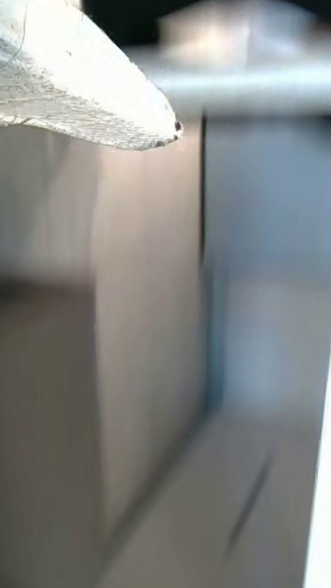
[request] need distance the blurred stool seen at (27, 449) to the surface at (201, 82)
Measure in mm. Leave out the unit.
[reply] 431
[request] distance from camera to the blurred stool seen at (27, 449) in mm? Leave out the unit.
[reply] 553
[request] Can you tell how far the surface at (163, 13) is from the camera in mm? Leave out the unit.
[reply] 1160
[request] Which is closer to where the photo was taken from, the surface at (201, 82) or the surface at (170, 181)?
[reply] surface at (201, 82)
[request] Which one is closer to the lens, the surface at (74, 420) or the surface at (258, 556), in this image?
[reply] surface at (74, 420)
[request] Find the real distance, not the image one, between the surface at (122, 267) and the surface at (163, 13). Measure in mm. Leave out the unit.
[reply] 877
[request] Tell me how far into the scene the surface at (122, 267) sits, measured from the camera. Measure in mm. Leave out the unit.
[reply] 1893
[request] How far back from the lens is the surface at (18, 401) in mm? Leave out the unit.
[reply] 534
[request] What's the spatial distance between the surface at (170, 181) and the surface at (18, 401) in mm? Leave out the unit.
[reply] 1692
